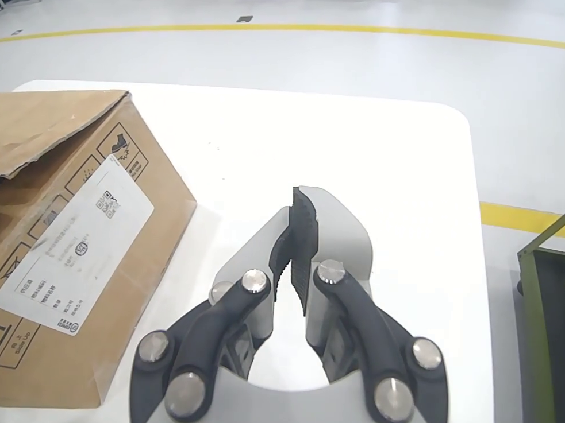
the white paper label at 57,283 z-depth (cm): 19.6
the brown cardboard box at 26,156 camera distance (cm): 17.4
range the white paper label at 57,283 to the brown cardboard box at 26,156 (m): 0.092
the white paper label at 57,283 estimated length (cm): 13.0
